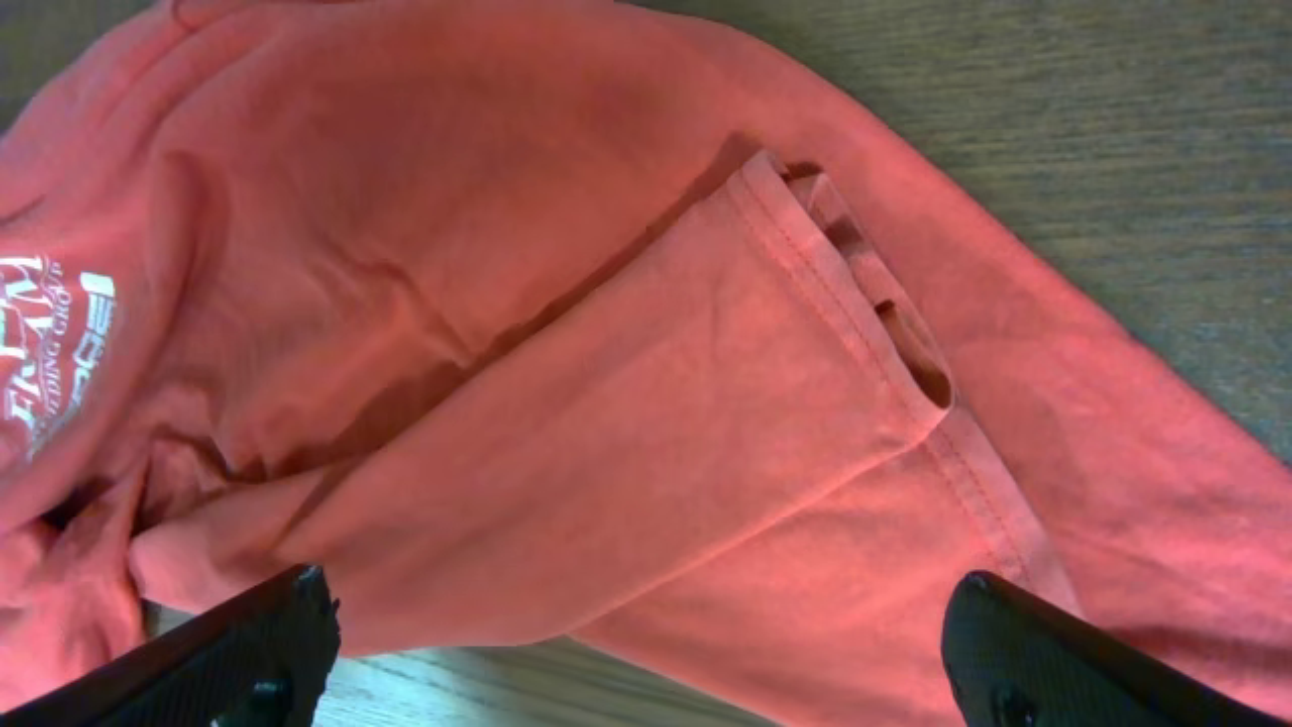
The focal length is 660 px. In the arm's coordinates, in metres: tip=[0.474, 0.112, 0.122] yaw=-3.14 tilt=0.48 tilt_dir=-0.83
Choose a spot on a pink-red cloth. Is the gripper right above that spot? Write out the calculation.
Pink-red cloth: pixel (517, 322)
Spot straight below the gripper: (764, 448)
Error right in the image ≈ -0.089 m
Error up in the image ≈ 0.038 m
Image right, in the arm's axes = (cos(yaw), sin(yaw)) = (cos(-3.14), sin(-3.14)) = (-1.000, -0.002)
Image up, in the arm's axes = (-sin(yaw), cos(yaw)) = (0.002, -1.000)
Move = error right · image right + error up · image up = -0.089 · (-1.000, -0.002) + 0.038 · (0.002, -1.000) = (0.089, -0.038) m
Target = tip + move = (0.474, 0.112) + (0.089, -0.038) = (0.563, 0.074) m
Length of the move = √(0.089² + (-0.038)²) = 0.097 m
Lined up (within 0.02 m)? 0.097 ≥ 0.02, so no
